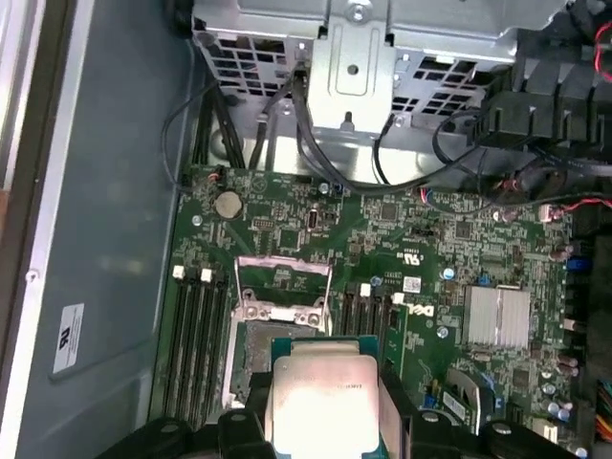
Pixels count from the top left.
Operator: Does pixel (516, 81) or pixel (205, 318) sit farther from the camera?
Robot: pixel (205, 318)
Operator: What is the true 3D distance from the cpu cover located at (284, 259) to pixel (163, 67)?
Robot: 14.9 centimeters
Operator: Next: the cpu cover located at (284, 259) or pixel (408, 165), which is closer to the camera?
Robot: the cpu cover located at (284, 259)
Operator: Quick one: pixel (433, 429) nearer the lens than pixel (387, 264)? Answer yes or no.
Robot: yes
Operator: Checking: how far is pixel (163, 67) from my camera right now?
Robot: 24.6 centimeters
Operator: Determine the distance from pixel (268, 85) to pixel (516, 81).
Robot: 16.8 centimeters
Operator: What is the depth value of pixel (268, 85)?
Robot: 28.8 centimeters
